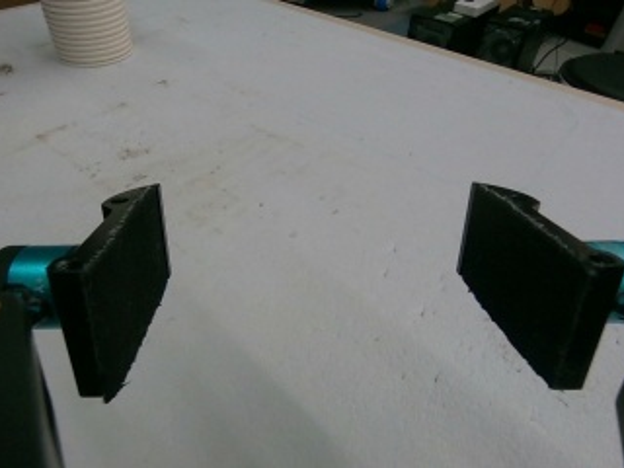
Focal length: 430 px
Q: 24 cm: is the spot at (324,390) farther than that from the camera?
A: No.
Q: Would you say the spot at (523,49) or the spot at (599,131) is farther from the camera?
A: The spot at (523,49).
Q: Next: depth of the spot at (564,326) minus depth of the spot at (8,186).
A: -17.0 cm.
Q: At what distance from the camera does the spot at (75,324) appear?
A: 7.0 cm.
